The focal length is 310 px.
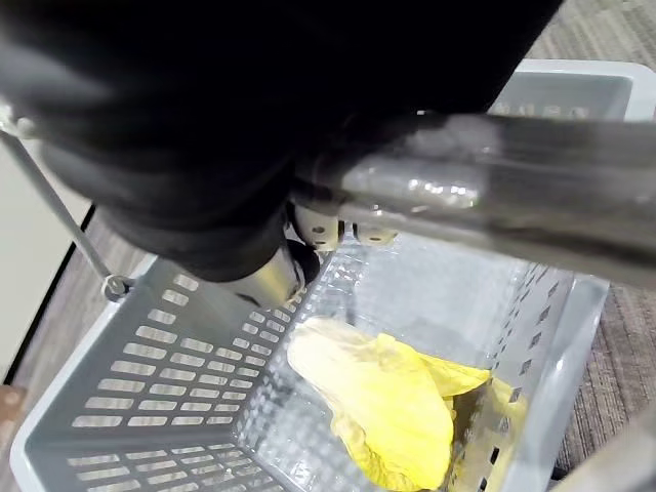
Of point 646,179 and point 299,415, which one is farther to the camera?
point 299,415

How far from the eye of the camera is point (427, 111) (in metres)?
0.06

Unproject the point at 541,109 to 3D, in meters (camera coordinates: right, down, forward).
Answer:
(0.147, -0.098, 0.204)

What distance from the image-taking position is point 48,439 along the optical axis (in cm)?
20.2

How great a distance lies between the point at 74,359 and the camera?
0.21 meters

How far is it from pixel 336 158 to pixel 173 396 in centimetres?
28.8

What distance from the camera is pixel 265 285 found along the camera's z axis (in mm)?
96

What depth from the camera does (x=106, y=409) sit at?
0.23 meters

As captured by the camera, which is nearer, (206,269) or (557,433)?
(206,269)

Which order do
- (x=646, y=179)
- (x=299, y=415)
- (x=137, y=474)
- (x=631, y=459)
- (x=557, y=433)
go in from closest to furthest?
(x=646, y=179)
(x=631, y=459)
(x=557, y=433)
(x=137, y=474)
(x=299, y=415)

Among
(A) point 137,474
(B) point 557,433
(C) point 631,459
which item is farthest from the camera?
(A) point 137,474

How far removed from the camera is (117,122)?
1.75 inches

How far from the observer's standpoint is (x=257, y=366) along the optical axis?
0.35m

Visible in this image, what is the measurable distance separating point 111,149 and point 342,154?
0.04 meters

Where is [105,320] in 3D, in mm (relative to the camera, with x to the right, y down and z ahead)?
(-152, 44, 218)

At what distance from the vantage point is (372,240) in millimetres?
102

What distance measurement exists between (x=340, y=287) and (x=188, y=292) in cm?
17.0

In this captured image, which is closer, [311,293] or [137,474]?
[137,474]

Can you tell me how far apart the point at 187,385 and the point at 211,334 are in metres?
0.05

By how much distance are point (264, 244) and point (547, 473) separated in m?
0.12

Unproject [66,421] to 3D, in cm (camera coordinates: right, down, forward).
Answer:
(-17.4, 11.3, 20.9)

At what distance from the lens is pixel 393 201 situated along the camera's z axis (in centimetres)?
6.1

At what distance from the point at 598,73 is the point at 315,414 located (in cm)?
33.7
